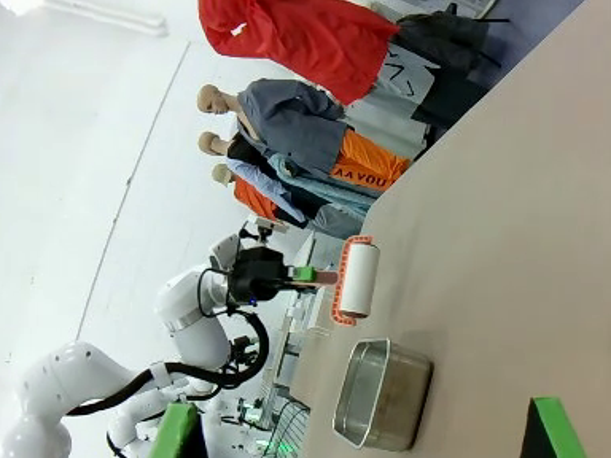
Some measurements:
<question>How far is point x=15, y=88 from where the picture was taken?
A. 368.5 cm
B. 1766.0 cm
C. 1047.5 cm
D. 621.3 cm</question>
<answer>A</answer>
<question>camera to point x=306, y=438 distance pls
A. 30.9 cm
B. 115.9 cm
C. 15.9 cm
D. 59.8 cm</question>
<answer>B</answer>
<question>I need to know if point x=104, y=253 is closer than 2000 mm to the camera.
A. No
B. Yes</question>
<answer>A</answer>
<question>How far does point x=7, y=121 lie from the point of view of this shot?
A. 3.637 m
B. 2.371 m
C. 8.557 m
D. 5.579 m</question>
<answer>A</answer>
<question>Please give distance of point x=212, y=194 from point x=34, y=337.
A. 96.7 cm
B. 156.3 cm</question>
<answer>B</answer>
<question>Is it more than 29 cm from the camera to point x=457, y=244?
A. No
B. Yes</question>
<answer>B</answer>
